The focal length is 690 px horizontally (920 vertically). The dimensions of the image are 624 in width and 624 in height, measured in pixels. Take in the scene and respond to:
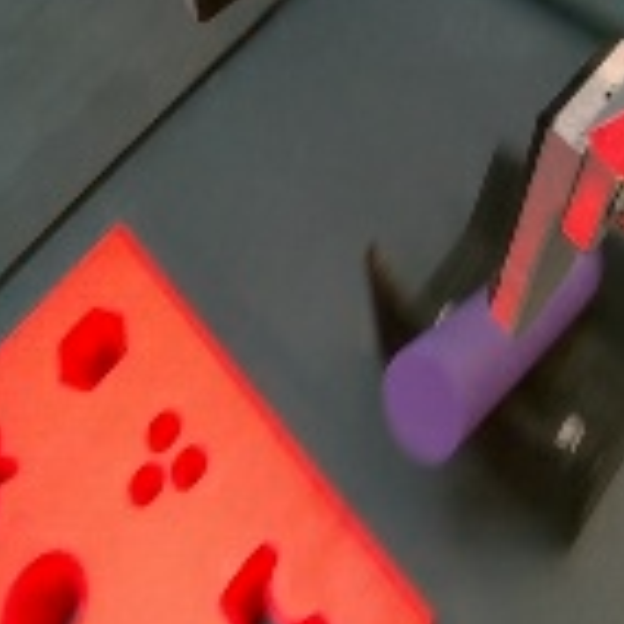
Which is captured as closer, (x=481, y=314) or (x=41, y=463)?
(x=481, y=314)

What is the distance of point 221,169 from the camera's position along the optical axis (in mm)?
453

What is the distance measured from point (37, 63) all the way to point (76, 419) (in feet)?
0.65

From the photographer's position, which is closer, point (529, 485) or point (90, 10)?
point (529, 485)

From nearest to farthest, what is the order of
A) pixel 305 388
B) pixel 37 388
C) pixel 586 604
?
1. pixel 586 604
2. pixel 37 388
3. pixel 305 388

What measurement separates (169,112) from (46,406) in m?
0.20

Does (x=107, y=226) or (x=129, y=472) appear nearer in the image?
(x=129, y=472)

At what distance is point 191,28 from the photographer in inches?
18.69

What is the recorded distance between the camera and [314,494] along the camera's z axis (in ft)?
0.99

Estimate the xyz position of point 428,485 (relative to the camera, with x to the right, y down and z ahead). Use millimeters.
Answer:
(58, 64, 347)

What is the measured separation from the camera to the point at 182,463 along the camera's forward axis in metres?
0.32

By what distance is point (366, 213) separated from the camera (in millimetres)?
419

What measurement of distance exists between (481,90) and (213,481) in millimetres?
261

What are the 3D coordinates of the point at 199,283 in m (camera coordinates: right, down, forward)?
(-0.068, -0.013, 0.419)

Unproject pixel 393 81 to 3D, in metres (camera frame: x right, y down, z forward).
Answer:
(0.055, -0.117, 0.458)

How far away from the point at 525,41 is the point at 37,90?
12.68 inches

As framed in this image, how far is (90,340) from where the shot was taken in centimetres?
36.8

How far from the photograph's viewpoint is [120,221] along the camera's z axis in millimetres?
450

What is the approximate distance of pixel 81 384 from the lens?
36.4 centimetres

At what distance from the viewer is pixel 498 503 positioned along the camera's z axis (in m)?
0.34

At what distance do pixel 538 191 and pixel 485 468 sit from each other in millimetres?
259

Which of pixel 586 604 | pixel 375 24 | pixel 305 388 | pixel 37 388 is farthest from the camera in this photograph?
pixel 375 24

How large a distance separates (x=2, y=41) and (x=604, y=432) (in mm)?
392
